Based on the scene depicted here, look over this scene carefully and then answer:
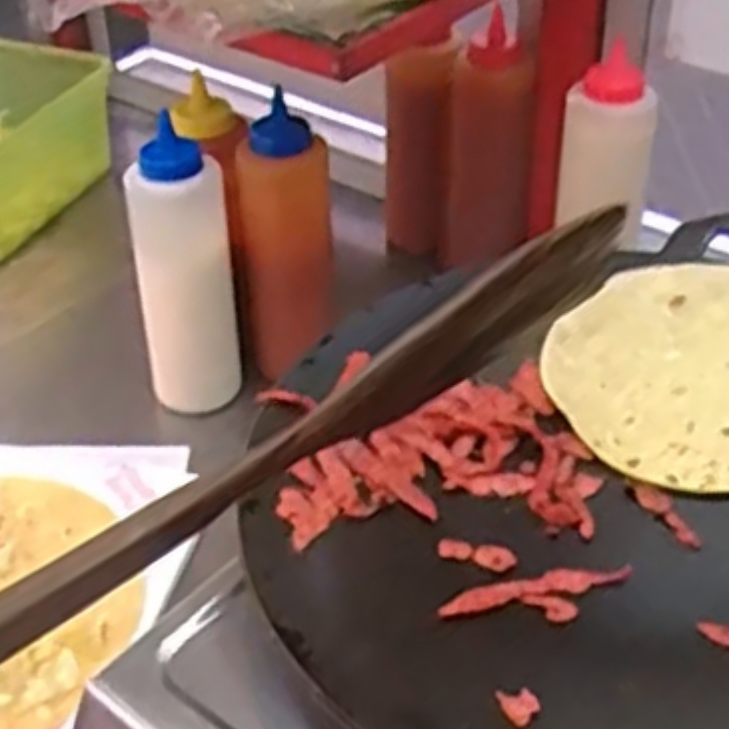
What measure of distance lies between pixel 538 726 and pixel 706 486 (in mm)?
156

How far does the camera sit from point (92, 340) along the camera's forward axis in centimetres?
91.2

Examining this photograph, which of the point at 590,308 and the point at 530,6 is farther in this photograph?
the point at 530,6

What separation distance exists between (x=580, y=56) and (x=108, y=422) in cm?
41.8

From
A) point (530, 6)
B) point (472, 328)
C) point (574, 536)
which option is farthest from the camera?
point (530, 6)

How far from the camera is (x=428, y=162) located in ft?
3.072

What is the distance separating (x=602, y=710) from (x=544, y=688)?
22 millimetres

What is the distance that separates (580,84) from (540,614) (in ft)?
1.478

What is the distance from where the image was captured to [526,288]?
436 millimetres

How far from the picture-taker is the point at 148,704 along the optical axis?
1.600ft

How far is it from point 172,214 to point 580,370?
0.913 feet

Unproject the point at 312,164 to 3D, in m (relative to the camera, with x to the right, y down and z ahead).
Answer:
(-0.034, -0.130, 0.776)

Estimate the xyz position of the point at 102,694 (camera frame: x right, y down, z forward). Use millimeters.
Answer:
(-108, 135, 496)

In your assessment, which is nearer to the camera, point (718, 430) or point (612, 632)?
point (612, 632)

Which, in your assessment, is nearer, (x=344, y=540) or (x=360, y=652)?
(x=360, y=652)

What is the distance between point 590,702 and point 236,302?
1.482 ft

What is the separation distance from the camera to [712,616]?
48.5 centimetres

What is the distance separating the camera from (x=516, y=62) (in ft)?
2.847

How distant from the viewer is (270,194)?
78.4 cm

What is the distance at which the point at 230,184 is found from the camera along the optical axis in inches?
30.57

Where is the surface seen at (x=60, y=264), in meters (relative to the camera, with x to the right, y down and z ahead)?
(-0.257, -0.084, 1.003)

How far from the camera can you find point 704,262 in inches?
25.60

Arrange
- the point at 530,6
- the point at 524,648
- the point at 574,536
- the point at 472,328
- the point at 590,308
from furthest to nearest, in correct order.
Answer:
1. the point at 530,6
2. the point at 590,308
3. the point at 574,536
4. the point at 524,648
5. the point at 472,328
